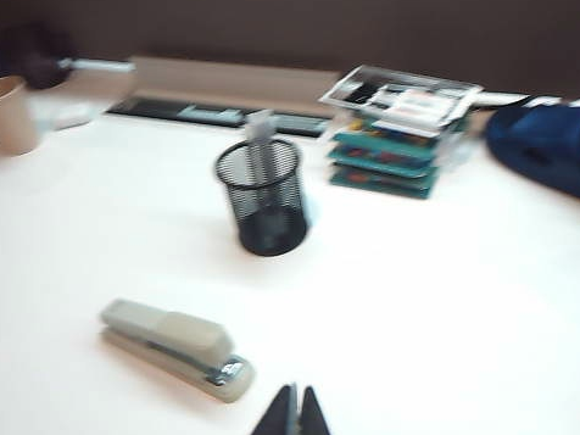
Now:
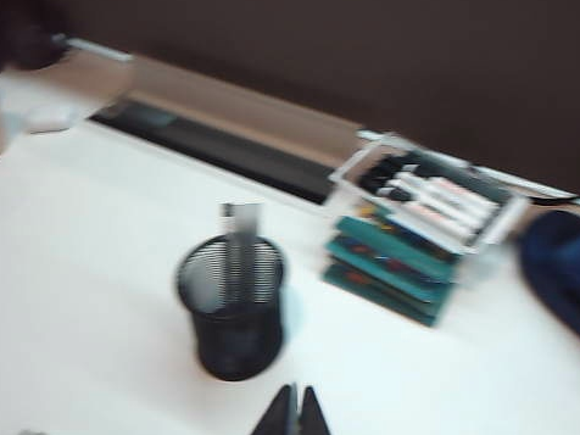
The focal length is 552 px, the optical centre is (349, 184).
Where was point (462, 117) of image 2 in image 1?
[421, 48]
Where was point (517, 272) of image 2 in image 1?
[486, 155]
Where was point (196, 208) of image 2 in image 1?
[213, 157]
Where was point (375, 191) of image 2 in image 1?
[359, 103]
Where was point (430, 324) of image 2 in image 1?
[424, 197]
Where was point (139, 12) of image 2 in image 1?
[136, 19]
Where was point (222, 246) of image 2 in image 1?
[245, 149]
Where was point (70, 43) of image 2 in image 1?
[75, 65]
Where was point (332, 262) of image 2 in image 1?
[334, 171]
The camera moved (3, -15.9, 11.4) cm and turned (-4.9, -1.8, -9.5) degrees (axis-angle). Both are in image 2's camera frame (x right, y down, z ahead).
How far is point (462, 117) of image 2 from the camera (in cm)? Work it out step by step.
In image 1: (421, 48)
Lens distortion: small
Corrected for the turn = (421, 48) rotated by (4.9, 1.8, 9.5) degrees = (467, 12)
Parallax in y = 12 - 117 = -105 px
Pixels from centre = 12 - 184 = -172 px
Depth = (focal length * move down - pixels from centre * move ahead) / parallax = (552 * (-15.9) - (-172) * 11.4) / (-105) = (-8776.8 - (-1960.8)) / (-105) = -6816 / (-105) = 64.9 cm
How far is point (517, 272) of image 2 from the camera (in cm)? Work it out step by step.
In image 1: (486, 155)
Lens distortion: small
Corrected for the turn = (486, 155) rotated by (4.9, 1.8, 9.5) degrees = (512, 132)
Parallax in y = 132 - 272 = -140 px
Pixels from centre = 132 - 184 = -52 px
Depth = (focal length * move down - pixels from centre * move ahead) / parallax = (552 * (-15.9) - (-52) * 11.4) / (-140) = (-8776.8 - (-592.8)) / (-140) = -8184 / (-140) = 58.5 cm
